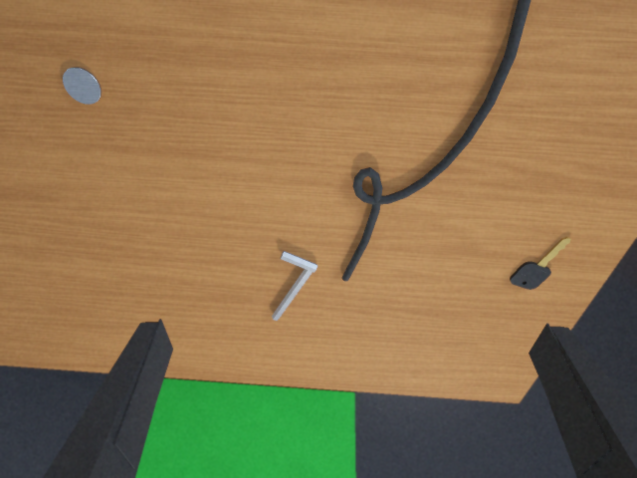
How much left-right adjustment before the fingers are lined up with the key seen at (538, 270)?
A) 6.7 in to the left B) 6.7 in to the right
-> B
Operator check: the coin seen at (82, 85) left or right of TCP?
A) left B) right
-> A
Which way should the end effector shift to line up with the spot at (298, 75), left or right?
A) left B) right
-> A
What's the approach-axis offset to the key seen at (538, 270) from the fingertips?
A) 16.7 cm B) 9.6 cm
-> A
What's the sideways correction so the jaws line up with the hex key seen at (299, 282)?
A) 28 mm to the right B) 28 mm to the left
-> B
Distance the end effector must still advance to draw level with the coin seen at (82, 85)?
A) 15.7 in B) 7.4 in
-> B
